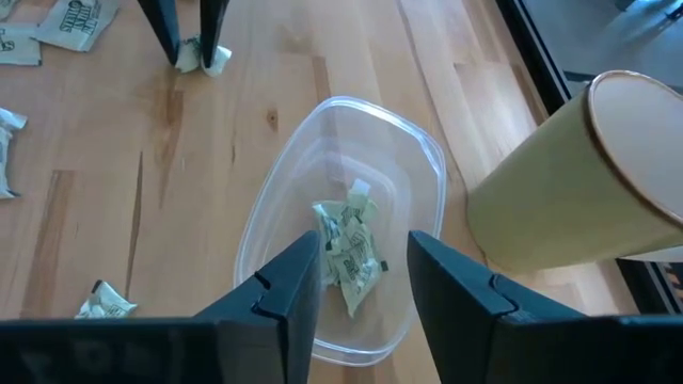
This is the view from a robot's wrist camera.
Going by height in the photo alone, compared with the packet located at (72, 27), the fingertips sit lower.
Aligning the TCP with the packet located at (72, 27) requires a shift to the left.
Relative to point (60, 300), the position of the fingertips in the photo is higher.
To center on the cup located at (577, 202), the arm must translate right.
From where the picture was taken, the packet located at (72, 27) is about 9 inches away.
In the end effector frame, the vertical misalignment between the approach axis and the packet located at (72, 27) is 3 inches up.
